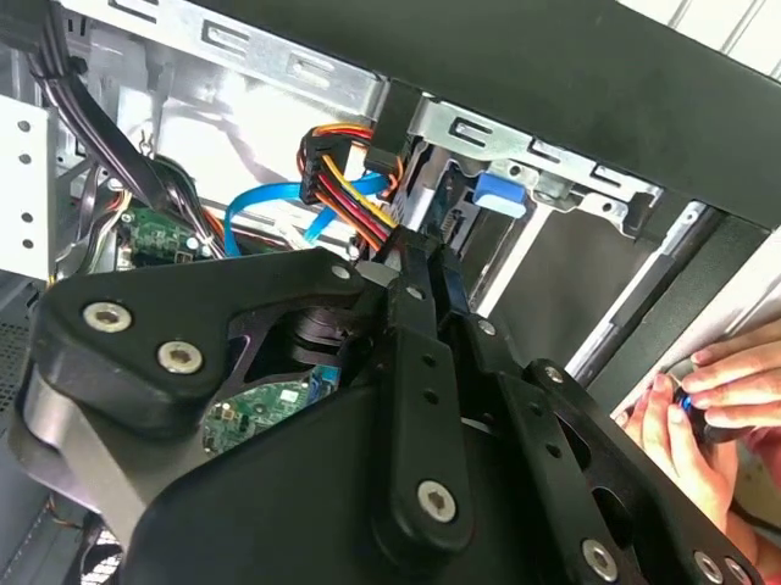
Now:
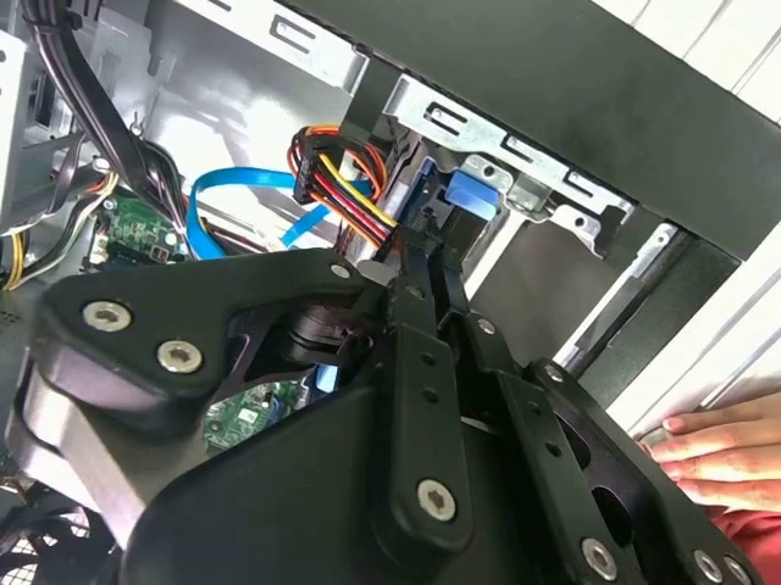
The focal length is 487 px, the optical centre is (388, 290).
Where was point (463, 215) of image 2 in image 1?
[490, 214]
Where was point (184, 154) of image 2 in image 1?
[191, 156]
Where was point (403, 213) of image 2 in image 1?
[428, 215]
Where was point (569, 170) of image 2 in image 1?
[596, 164]
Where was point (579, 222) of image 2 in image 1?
[606, 207]
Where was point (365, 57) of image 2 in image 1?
[385, 82]
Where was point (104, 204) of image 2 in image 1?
[122, 218]
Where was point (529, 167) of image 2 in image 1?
[556, 167]
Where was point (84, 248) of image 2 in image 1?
[110, 262]
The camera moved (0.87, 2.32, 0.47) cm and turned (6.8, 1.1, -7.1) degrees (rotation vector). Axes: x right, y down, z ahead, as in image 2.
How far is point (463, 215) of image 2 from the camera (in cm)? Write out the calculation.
Same point in image 1: (490, 214)
Lens distortion: small
With the camera's turn undone = (490, 214) rotated by (-6.8, -1.1, 7.1) degrees = (484, 285)
Disparity in y = 285 − 215 = 70 px
Pixels from centre = 285 − 290 = -5 px
Depth = (focal length × move down − pixels from centre × move ahead) / disparity = (487 × 2.32 − (-5) × 0.47) / 70 = (1129.84 − (-2.35)) / 70 = 1132.19 / 70 = 16.2 cm
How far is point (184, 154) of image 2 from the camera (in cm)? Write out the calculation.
Same point in image 1: (191, 156)
Lens distortion: small
With the camera's turn undone = (191, 156) rotated by (-6.8, -1.1, 7.1) degrees = (200, 192)
Disparity in y = 192 − 154 = 38 px
Pixels from centre = 192 − 290 = -98 px
Depth = (focal length × move down − pixels from centre × move ahead) / disparity = (487 × 2.32 − (-98) × 0.47) / 38 = (1129.84 − (-46.06)) / 38 = 1175.9 / 38 = 30.9 cm
